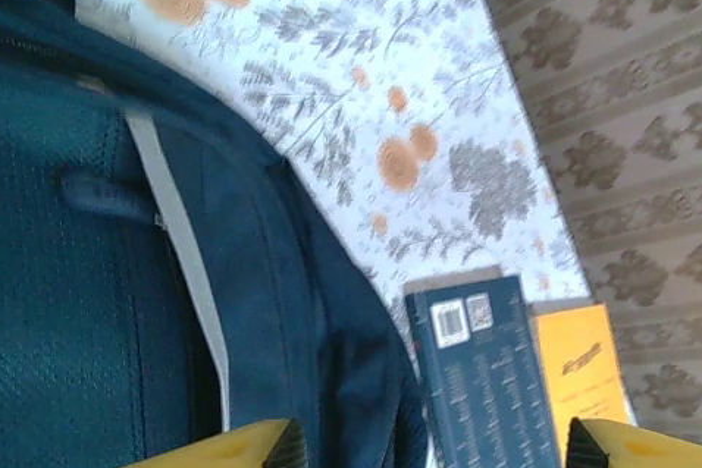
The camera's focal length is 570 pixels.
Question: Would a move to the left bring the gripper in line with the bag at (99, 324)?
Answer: yes

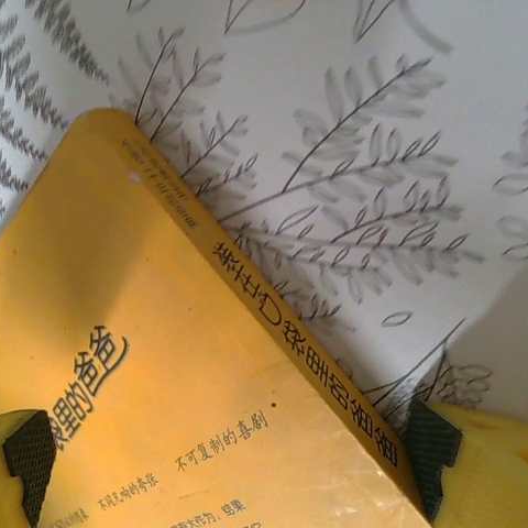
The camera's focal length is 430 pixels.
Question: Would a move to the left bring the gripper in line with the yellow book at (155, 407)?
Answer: yes

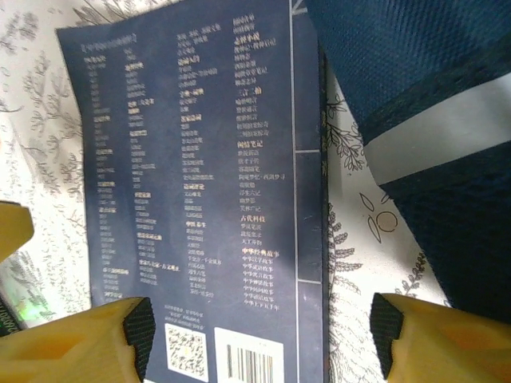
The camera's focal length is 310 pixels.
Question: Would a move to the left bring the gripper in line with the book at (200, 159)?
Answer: yes

